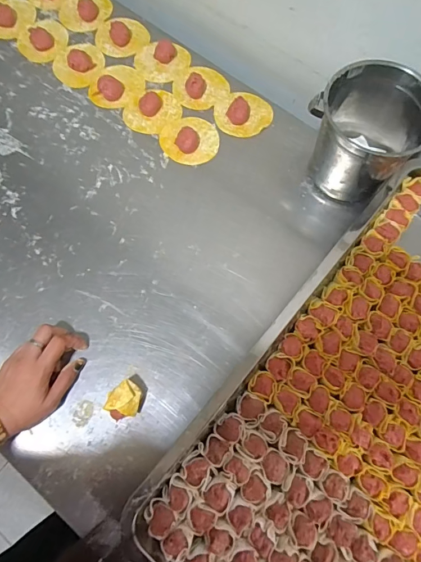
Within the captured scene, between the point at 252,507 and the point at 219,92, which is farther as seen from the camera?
the point at 219,92

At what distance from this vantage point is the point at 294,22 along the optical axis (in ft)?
1.76

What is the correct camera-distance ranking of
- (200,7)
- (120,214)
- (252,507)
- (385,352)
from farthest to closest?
(200,7) > (120,214) > (385,352) > (252,507)

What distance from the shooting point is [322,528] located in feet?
1.35

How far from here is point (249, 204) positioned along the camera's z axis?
562mm

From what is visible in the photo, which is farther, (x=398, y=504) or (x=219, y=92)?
(x=219, y=92)

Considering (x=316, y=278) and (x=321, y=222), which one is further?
(x=321, y=222)

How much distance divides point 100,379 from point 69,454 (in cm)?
8.8

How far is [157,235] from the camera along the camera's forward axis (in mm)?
537

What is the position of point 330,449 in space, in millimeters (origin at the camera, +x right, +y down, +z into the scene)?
(130, 183, 427)

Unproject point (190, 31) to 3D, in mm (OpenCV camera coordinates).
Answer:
(-33, -409, 628)

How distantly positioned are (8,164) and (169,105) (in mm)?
255

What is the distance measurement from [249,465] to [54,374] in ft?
0.81

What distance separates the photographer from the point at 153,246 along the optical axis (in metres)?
0.53

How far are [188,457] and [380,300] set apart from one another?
0.952 ft

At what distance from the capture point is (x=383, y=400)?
17.48 inches

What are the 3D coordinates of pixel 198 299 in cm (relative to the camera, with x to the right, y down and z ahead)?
(-1.6, 2.4, 51.8)

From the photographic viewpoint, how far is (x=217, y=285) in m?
0.52

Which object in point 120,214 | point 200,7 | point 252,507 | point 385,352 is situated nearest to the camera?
point 252,507

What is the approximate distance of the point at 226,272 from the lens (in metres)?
0.53

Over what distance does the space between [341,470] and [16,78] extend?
2.342 feet

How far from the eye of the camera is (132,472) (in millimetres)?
457

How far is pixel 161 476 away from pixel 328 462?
180 millimetres
